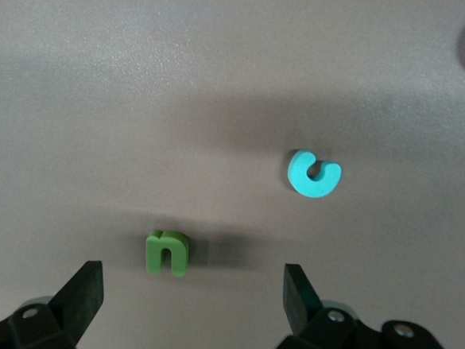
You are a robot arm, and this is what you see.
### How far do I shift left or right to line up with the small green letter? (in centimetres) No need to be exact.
2 centimeters to the left.

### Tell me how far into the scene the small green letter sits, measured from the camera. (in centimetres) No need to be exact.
Roughly 17 centimeters.

